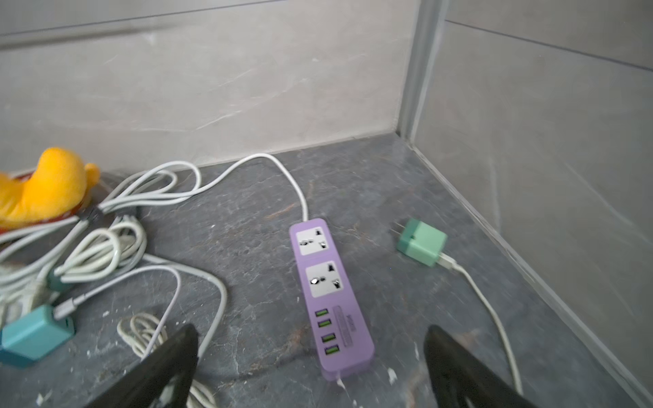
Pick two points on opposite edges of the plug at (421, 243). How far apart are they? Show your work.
True size ≈ 4.4 cm
Edges: (414, 258), (430, 226)
Size in the image = √((430 - 414)² + (258 - 226)²) = 36 px
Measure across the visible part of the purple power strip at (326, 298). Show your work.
True size ≈ 4.9 cm
Edges: (306, 303), (353, 292)
Size in the image = √((353 - 306)² + (303 - 292)²) = 48 px
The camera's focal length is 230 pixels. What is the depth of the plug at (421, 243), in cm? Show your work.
Distance from the camera = focal length × true size / size in the image = 230 × 4.4 / 36 = 28.1 cm
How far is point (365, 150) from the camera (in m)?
0.456
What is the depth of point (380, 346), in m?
0.226
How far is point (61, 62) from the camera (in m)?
0.349
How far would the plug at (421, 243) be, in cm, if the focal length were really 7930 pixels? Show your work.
Distance from the camera = focal length × true size / size in the image = 7930 × 4.4 / 36 = 969.2 cm
